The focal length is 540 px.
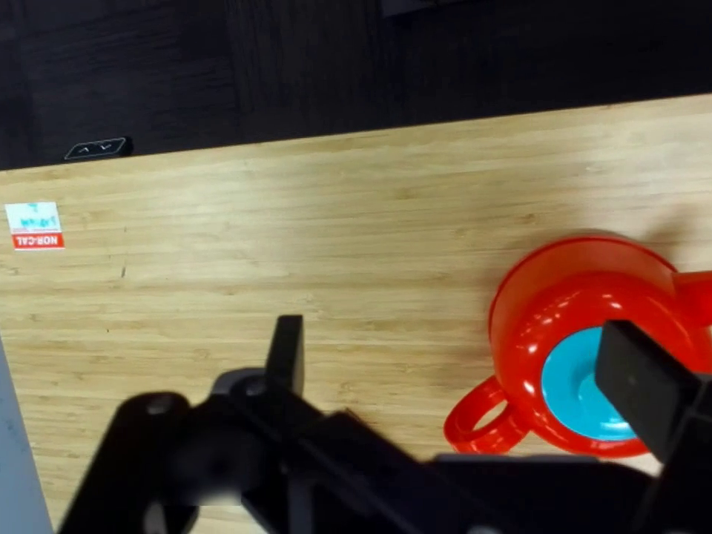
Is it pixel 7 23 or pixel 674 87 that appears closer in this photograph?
pixel 674 87

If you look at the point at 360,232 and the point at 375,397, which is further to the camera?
the point at 375,397

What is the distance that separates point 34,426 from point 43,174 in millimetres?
239

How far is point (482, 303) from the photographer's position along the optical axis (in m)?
0.355

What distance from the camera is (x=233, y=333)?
0.417m

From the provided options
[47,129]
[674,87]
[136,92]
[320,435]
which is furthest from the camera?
[47,129]

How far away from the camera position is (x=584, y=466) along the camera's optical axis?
0.096 meters

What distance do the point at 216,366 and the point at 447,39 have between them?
3.530 ft

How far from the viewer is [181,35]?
1.435m

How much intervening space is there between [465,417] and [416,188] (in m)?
0.145

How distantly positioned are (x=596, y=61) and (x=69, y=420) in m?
1.203

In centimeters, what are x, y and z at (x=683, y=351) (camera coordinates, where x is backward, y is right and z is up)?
(-24.7, 14.8, -3.9)

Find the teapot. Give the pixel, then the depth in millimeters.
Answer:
[587,308], 258 millimeters

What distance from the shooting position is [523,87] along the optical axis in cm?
124.5

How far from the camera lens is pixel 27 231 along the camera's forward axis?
0.453m

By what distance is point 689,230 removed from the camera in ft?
1.015

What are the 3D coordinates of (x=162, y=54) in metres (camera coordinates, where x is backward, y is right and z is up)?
(-1.467, -0.522, 0.573)

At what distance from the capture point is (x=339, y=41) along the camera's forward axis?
132.4 cm
